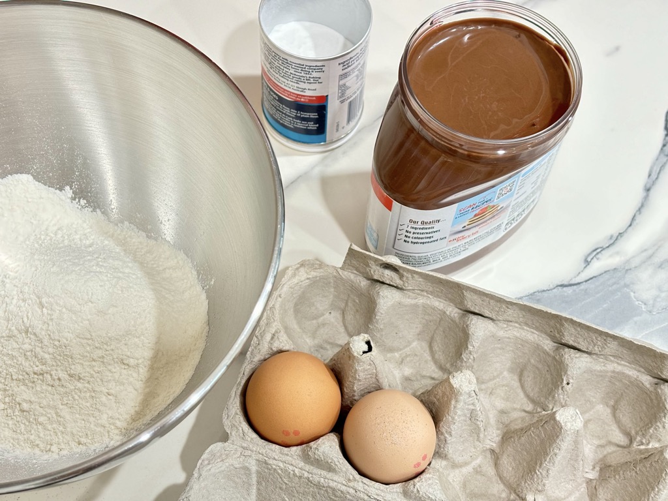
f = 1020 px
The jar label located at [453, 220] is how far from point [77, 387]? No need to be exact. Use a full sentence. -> The distance of point [77, 387] from the jar label located at [453, 220] is about 19 cm.
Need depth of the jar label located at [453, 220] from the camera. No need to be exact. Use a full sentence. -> The camera is separated from the jar label located at [453, 220] by 49 cm.
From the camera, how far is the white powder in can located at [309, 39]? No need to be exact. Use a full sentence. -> The white powder in can located at [309, 39] lies at roughly 55 cm from the camera.
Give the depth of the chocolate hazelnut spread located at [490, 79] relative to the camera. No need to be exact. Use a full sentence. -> The chocolate hazelnut spread located at [490, 79] lies at roughly 47 cm from the camera.
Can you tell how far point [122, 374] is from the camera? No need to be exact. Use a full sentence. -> Relative to the camera, point [122, 374] sits at a depth of 48 cm.
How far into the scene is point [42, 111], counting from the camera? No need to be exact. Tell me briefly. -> The image puts point [42, 111] at a depth of 52 cm.
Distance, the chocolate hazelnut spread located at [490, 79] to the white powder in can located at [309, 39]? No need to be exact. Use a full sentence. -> The real-world distance between the chocolate hazelnut spread located at [490, 79] and the white powder in can located at [309, 39] is approximately 12 cm.
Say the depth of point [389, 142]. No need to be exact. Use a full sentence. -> From where the picture was taken, point [389, 142] is about 48 cm away.
